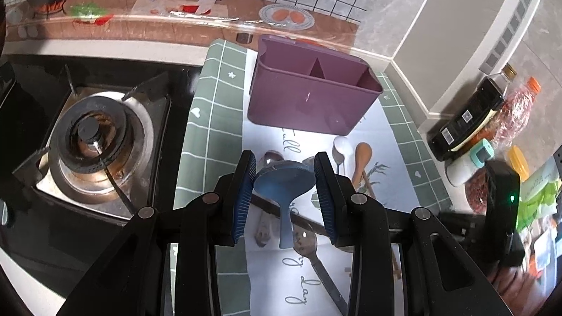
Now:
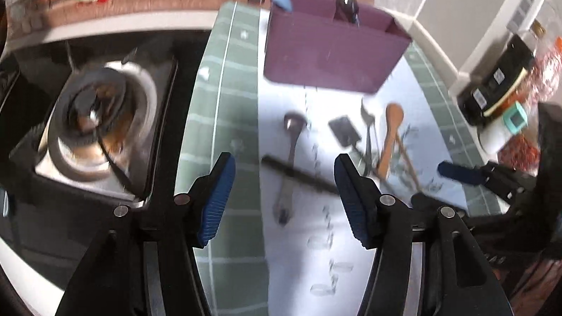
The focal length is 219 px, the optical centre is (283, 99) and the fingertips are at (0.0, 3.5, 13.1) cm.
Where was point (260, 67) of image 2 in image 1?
[245, 107]
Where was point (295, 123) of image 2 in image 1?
[274, 161]
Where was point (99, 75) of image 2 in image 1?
[100, 104]
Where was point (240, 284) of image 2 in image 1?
[227, 292]
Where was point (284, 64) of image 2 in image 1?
[266, 105]
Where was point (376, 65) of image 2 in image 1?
[348, 112]
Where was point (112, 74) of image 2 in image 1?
[113, 106]
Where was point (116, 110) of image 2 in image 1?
[119, 142]
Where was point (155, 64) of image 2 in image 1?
[152, 100]
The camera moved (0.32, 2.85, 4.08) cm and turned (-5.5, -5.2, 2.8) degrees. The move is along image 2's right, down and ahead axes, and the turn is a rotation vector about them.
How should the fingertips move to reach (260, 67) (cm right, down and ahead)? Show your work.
Same point in image 1: (245, 107)
Lens distortion: too large to triangulate
Estimated depth ≈ 30.8 cm
Right of the camera = (x − centre x) × depth ÷ focal length = (260 − 283) × 30.8 ÷ 219 = -3.2 cm
Down from the camera = (y − centre y) × depth ÷ focal length = (67 − 99) × 30.8 ÷ 219 = -4.5 cm
Offset = (right, down, depth) − fingertips = (-3.2, -4.5, 30.8) − (0.0, 3.5, 13.1) = (-3.2, -8.0, 17.7) cm
Between the fingers? no
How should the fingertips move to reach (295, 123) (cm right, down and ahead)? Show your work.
Same point in image 1: (274, 161)
Lens distortion: too large to triangulate
Estimated depth ≈ 26.1 cm
Right of the camera = (x − centre x) × depth ÷ focal length = (295 − 283) × 26.1 ÷ 219 = 1.4 cm
Down from the camera = (y − centre y) × depth ÷ focal length = (123 − 99) × 26.1 ÷ 219 = 2.9 cm
Offset = (right, down, depth) − fingertips = (1.4, 2.9, 26.1) − (0.0, 3.5, 13.1) = (1.4, -0.6, 13.0) cm
Between the fingers? no
